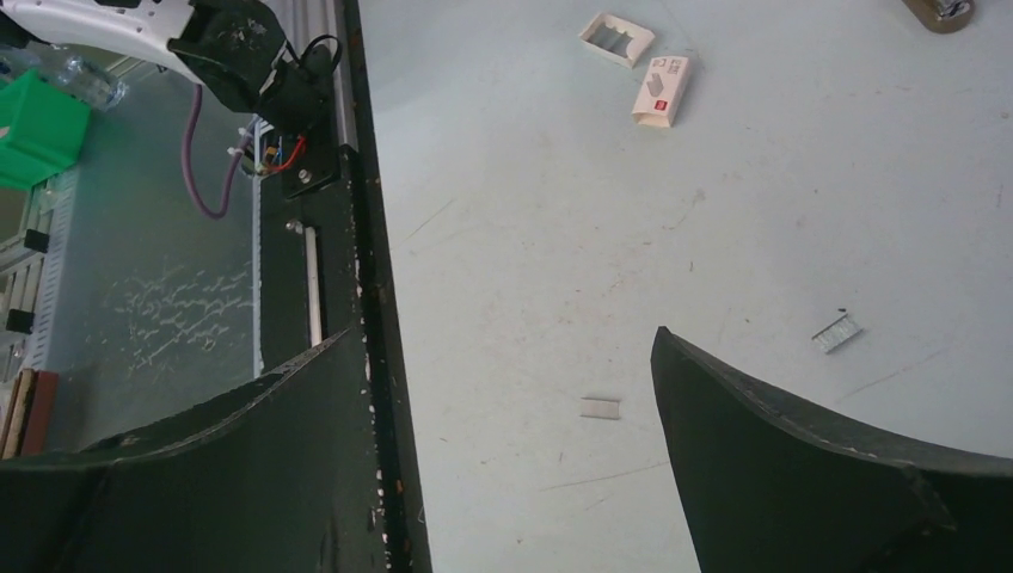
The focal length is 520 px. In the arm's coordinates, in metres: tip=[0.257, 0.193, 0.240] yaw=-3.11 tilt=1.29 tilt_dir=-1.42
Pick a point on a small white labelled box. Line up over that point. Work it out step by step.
Small white labelled box: pixel (665, 78)
Spot straight below the gripper: (630, 427)
Error right in the image ≈ 0.054 m
Error up in the image ≈ 0.262 m
Image right, in the arm's axes = (cos(yaw), sin(yaw)) = (cos(-3.11), sin(-3.11)) = (-1.000, -0.032)
Image up, in the arm's axes = (-sin(yaw), cos(yaw)) = (0.032, -1.000)
Move = error right · image right + error up · image up = 0.054 · (-1.000, -0.032) + 0.262 · (0.032, -1.000) = (-0.046, -0.264) m
New position = tip + move = (0.257, 0.193) + (-0.046, -0.264) = (0.211, -0.071) m
Distance to move = √((-0.046)² + (-0.264)²) = 0.268 m
Lined up before the move (within 0.02 m)? 0.268 ≥ 0.02, so no
